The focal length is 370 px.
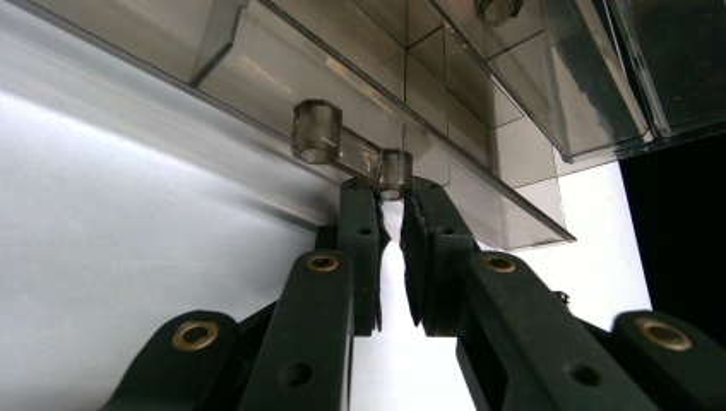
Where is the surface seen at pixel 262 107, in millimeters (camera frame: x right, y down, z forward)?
(-21, -21, 78)

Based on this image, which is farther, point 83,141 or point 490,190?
point 490,190

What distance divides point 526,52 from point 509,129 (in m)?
0.076

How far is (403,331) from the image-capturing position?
0.108 m

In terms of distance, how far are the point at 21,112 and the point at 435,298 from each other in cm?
7.9

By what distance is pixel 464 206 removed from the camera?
116mm

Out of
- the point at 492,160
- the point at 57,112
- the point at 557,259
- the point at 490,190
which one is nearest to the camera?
the point at 57,112

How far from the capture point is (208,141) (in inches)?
2.90

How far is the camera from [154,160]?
7.0 cm

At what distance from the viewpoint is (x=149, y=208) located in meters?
0.068

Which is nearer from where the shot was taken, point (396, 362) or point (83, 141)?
point (83, 141)

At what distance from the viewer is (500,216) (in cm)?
12.2

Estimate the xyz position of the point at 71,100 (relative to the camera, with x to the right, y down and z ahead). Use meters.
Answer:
(-0.049, -0.018, 0.063)

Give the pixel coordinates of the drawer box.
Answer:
(446, 77)

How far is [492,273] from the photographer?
6.3cm

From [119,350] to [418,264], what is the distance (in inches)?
2.26

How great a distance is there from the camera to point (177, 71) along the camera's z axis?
71mm

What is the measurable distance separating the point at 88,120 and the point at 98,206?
0.050ft
